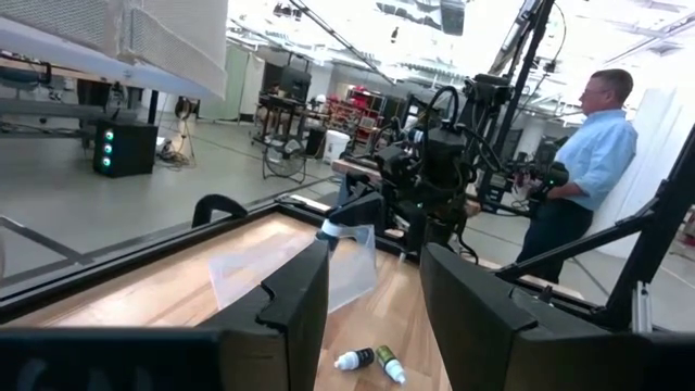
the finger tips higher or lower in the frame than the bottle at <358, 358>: higher
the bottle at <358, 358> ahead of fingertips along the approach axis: 0.224 m
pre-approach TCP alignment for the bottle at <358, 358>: 0.001 m left, 0.259 m down
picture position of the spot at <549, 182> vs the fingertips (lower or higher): higher
